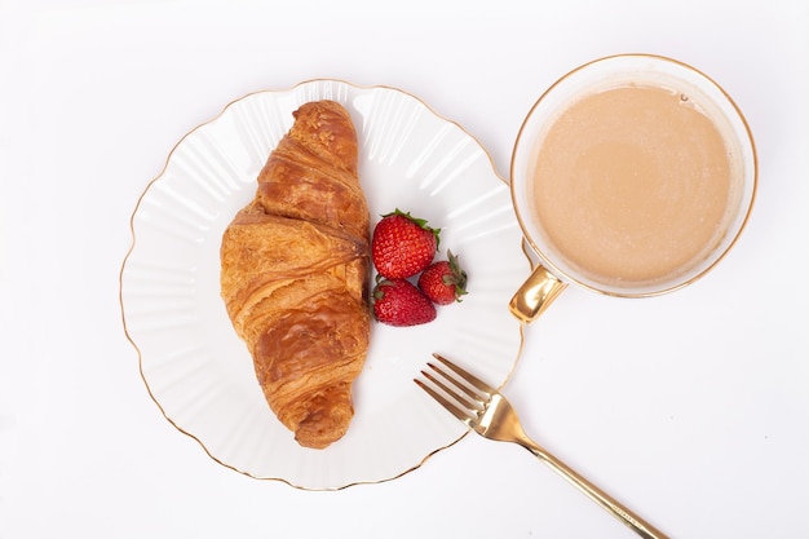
In camera coordinates, the croissant near (305, 274) has a depth of 486 millimeters.
From the lens, the red strawberry near (402, 244) is about 494 millimeters away.
From the lens, the surface at (624, 228) is about 464 millimeters away.
From the viewpoint of this photo, the surface at (790, 118) is 511 millimeters away.
From the look of it, the white plate near (396, 356) is 513 millimeters from the camera.
Looking through the camera, the glass coffee cup near (628, 179) is about 464 millimeters away.
